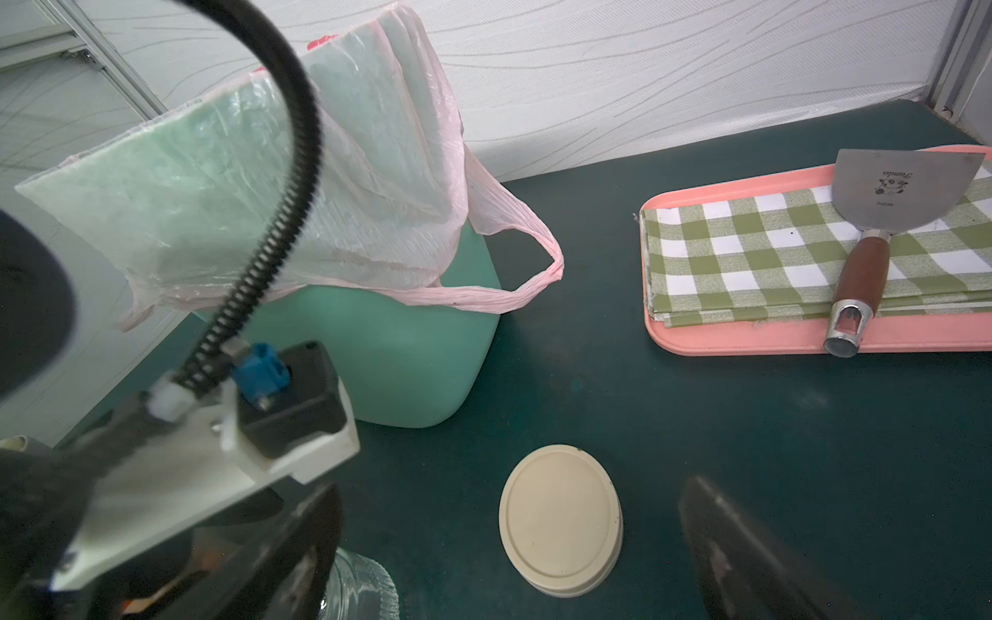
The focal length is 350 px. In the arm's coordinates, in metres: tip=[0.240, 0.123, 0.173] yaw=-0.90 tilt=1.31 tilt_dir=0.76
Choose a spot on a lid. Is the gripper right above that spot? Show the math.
Lid: at (559, 505)
Spot straight below the gripper: (599, 614)
Error right in the picture: about -0.015 m
Error up in the picture: about 0.050 m
Picture right, in the arm's axes = (cos(yaw), sin(yaw)) = (cos(-0.90), sin(-0.90)) = (0.622, -0.783)
Picture up, in the arm's axes = (-sin(yaw), cos(yaw)) = (0.783, 0.622)
Move = error right * picture right + error up * picture up = -0.015 * (0.622, -0.783) + 0.050 * (0.783, 0.622) = (0.030, 0.043) m
New position = tip + move = (0.240, 0.123) + (0.030, 0.043) = (0.270, 0.166) m
Distance to move = sqrt(0.030^2 + 0.043^2) = 0.052 m
Lined up (within 0.02 m)? 0.052 >= 0.02, so no
